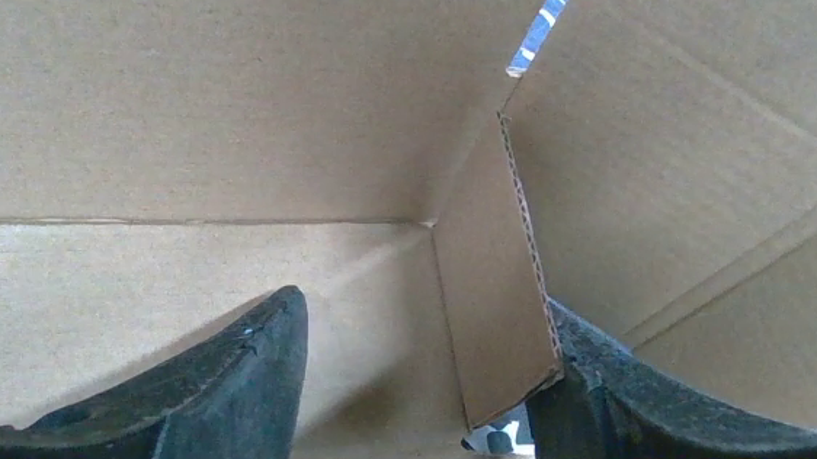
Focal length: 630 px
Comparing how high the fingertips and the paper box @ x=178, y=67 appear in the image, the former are lower.
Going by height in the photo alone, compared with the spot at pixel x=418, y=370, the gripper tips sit higher.
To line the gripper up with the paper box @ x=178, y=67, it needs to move 39 mm left.
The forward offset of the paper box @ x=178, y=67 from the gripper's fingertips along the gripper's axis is 9 mm.
